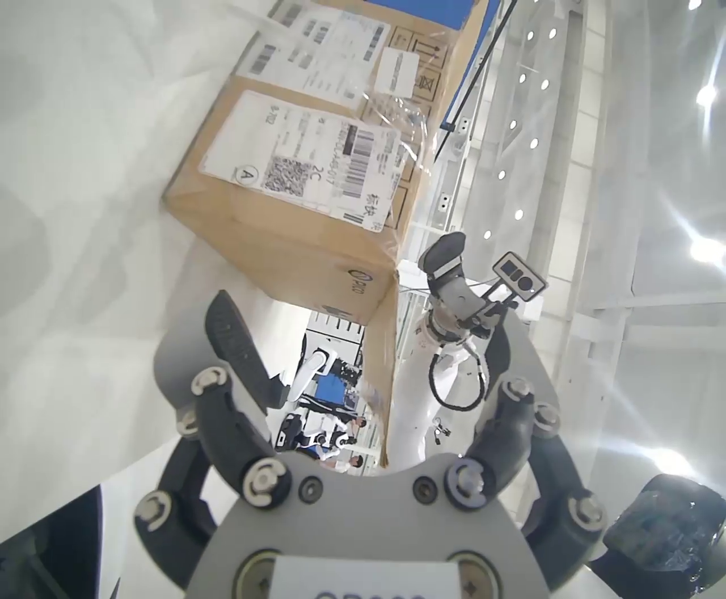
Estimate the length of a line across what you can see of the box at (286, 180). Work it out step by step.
Real span ≈ 15.6 cm
Opposite edges: (185, 157), (411, 210)
Span in the image = √((411 − 185)² + (210 − 157)²) = 232 px
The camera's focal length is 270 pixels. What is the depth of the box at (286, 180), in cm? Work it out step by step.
Distance from the camera = focal length × real span / span in the image = 270 × 15.6 / 232 = 18.2 cm
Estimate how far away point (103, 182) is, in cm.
13.1
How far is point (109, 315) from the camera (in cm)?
15.7
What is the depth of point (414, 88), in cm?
19.9
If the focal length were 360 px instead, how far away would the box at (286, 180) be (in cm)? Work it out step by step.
Distance from the camera = focal length × real span / span in the image = 360 × 15.6 / 232 = 24.2 cm
